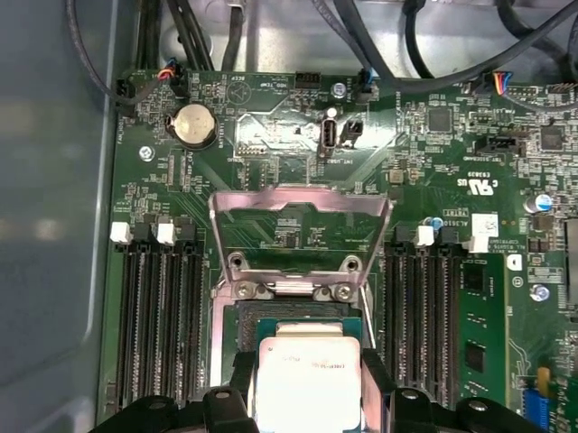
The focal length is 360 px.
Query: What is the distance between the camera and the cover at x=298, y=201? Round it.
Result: 18 centimeters
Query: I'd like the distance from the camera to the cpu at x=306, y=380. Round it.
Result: 14 centimeters
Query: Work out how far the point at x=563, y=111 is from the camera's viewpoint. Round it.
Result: 18 centimeters
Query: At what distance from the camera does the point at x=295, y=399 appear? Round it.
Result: 14 centimeters
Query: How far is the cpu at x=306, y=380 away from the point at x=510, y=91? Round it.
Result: 17 centimeters
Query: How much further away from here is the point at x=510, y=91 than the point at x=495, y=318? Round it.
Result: 4 centimeters
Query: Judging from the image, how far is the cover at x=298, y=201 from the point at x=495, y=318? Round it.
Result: 10 centimeters
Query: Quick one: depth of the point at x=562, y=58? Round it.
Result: 18 centimeters
